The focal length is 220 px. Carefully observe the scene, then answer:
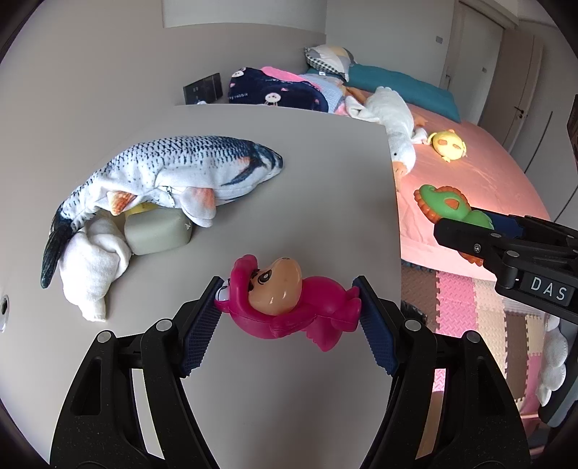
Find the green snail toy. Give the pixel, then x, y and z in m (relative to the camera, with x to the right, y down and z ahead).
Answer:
(444, 202), at (0.107, -0.019, 0.126)

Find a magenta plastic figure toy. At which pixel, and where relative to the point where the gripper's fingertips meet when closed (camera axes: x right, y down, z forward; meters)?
(289, 303), offset (0.000, -0.005, -0.042)

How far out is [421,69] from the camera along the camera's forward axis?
6.164 ft

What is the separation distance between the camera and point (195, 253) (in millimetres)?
177

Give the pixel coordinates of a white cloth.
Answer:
(94, 263)

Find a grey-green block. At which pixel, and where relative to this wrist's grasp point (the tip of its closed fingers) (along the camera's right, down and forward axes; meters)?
[159, 231], offset (-0.103, -0.034, 0.025)

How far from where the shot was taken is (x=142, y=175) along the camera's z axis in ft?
0.436

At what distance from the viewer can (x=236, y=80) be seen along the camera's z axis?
0.548 m

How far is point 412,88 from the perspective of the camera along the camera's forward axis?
53.68 inches

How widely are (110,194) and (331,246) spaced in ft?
0.603

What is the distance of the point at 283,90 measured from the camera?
53.4 cm

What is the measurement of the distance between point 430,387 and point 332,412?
0.308 feet

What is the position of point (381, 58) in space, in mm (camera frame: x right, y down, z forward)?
(1123, -2106, 1951)

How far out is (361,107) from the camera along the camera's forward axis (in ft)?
3.046

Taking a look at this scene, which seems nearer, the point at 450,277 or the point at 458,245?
the point at 458,245

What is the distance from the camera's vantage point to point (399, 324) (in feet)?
0.245

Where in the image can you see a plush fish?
(173,170)

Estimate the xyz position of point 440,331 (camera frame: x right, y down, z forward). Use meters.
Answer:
(0.694, 0.469, 0.779)

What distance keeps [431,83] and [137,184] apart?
3241 millimetres

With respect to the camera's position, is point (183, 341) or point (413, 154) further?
point (413, 154)

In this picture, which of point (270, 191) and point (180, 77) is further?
point (180, 77)

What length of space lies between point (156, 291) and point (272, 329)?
0.400 ft
